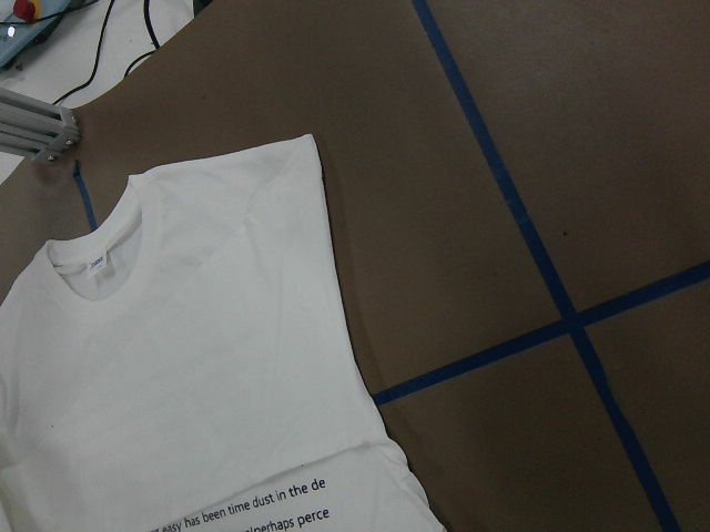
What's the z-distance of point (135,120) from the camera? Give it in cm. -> I'd say 53.2cm.
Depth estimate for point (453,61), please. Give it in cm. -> Approximately 39.0cm.
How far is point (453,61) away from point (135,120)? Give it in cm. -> They're about 33.4cm apart.
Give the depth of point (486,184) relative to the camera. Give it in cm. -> That's 37.5cm.
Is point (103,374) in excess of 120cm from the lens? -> no
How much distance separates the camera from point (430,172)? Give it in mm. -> Looks like 394mm.
